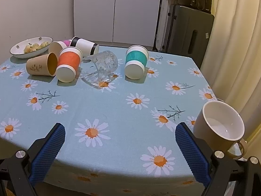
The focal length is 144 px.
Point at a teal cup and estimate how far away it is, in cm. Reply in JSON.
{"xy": [135, 65], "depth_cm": 38.3}
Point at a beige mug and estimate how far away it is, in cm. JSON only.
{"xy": [220, 129], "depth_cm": 24.1}
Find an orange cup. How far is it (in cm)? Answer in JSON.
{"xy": [68, 67], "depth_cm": 35.3}
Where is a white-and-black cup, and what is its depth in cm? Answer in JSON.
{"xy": [84, 46], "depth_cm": 47.2}
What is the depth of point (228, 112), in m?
0.23
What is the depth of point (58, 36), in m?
1.40
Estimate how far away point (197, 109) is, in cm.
32.5
